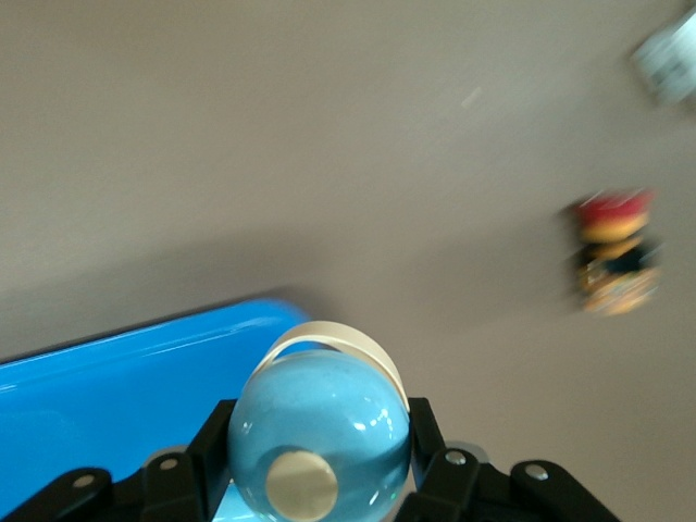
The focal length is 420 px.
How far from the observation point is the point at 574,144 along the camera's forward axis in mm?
293

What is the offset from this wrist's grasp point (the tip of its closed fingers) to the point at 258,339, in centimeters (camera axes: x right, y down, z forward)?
(-5.4, -0.5, 13.3)

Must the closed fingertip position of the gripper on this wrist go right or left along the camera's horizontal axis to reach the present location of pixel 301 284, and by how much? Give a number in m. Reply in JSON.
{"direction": "left", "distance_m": 0.024}

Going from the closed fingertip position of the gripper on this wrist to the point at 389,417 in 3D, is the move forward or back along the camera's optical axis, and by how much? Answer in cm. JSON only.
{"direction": "back", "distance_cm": 3.8}

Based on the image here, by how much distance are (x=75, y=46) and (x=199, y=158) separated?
10.1 cm

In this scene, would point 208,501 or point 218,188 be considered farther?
point 218,188

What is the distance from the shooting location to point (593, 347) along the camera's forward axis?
319 millimetres

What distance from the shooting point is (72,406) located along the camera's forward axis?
296 mm

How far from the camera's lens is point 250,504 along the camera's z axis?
126 millimetres

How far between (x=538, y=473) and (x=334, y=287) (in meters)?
0.208

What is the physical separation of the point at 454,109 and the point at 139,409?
0.305m

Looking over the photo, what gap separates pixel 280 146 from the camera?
0.923ft

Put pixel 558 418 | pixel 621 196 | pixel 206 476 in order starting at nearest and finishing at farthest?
pixel 206 476, pixel 621 196, pixel 558 418

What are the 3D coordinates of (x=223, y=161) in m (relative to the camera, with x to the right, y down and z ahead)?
(-0.085, -0.068, 0.281)

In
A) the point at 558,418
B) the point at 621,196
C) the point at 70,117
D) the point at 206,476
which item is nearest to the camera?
the point at 206,476

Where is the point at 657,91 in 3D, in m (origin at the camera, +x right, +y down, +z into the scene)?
(0.214, -0.119, 0.291)

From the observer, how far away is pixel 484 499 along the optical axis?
0.336ft

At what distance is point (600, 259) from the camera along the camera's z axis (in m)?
0.287

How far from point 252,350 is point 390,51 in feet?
0.736

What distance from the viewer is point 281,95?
0.276 meters

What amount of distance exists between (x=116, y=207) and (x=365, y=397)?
0.780 feet

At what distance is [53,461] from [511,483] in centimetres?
33.5

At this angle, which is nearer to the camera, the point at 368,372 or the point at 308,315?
the point at 368,372

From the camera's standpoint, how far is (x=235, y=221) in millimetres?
287

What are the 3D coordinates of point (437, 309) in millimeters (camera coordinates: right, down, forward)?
(63, 34, 306)

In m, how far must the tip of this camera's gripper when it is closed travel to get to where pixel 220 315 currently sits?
0.128

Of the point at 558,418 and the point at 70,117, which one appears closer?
the point at 70,117
